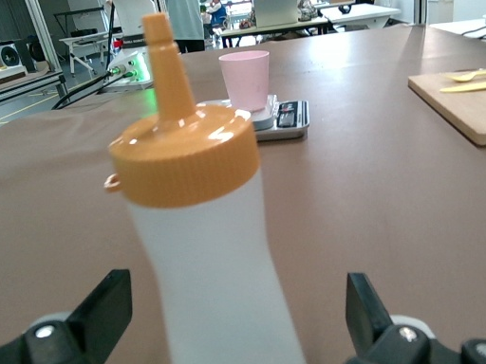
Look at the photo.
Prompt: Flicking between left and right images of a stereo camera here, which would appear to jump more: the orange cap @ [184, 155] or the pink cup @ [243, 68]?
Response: the orange cap

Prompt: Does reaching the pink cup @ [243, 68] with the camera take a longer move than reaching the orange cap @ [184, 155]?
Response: yes

